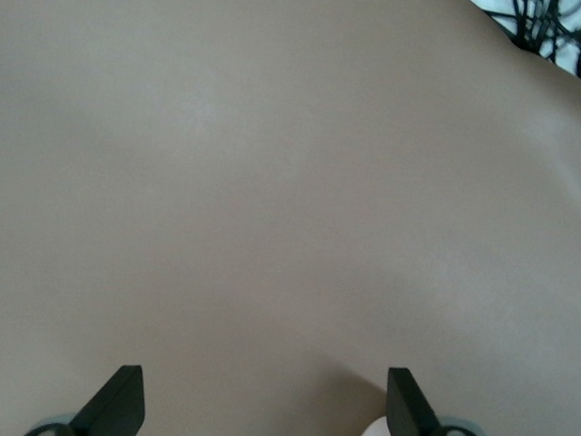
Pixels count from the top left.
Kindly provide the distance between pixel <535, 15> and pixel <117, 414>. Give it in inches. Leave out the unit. 23.5
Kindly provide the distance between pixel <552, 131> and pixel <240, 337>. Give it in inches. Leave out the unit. 18.7
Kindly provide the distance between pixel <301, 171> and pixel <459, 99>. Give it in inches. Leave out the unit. 8.5
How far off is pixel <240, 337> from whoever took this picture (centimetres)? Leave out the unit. 53.6
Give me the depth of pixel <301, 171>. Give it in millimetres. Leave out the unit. 524
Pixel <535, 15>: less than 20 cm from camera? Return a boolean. false
